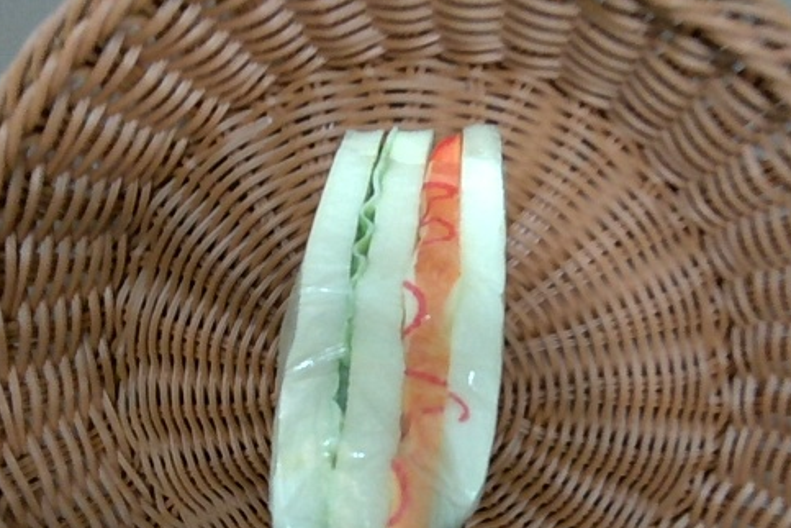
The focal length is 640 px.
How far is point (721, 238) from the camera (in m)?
0.205
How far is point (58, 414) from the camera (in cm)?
21.8
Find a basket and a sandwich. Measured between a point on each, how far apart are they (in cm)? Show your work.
Basket: at (682, 332), depth ≈ 21.6 cm
Sandwich: at (388, 414), depth ≈ 13.5 cm
Offset in the image plane ≈ 9.7 cm
Depth offset = 21.6 − 13.5 = 8.1 cm
Straight-line distance = √(offset in the image plane² + depth offset²) = √(9.7² + 8.1²) = 12.6 cm
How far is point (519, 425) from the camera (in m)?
0.227
